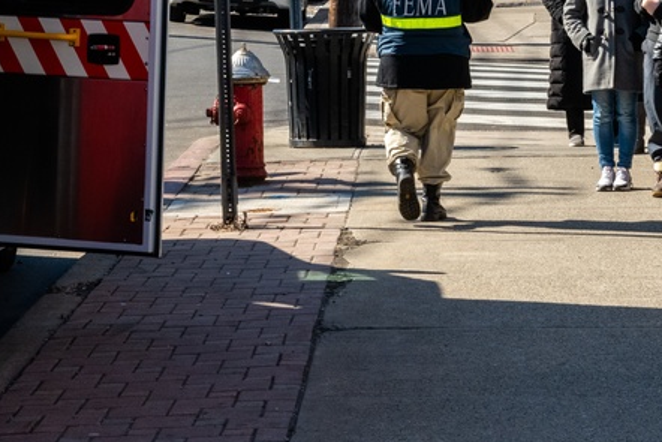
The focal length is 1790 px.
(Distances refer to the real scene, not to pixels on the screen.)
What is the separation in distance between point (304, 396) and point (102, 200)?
1419 millimetres

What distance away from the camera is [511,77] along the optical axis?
21535mm

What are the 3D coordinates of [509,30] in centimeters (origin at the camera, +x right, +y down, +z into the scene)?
(291, -309, 2886)

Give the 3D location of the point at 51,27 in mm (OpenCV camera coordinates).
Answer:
(-1175, -813, 7522)

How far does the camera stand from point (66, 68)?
754 cm

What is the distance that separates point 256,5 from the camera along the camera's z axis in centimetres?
2812

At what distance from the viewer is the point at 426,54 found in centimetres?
1045

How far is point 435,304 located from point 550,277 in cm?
82

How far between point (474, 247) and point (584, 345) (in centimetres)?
238

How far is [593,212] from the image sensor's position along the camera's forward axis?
35.7ft

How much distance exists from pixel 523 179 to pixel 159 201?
5.34m

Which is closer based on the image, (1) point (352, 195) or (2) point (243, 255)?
(2) point (243, 255)

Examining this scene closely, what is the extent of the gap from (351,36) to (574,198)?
2581mm

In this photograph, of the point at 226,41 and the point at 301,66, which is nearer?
the point at 226,41

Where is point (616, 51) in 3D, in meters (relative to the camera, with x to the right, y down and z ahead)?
(1.81, -1.07, 11.23)

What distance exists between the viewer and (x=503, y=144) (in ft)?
48.3

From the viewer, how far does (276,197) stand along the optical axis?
38.5 feet

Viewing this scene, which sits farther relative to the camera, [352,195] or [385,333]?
[352,195]

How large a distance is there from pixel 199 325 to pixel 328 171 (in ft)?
16.3

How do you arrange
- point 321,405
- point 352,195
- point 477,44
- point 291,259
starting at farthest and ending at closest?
1. point 477,44
2. point 352,195
3. point 291,259
4. point 321,405

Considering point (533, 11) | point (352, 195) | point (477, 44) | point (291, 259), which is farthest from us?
point (533, 11)

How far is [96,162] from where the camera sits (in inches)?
297

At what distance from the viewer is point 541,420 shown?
248 inches
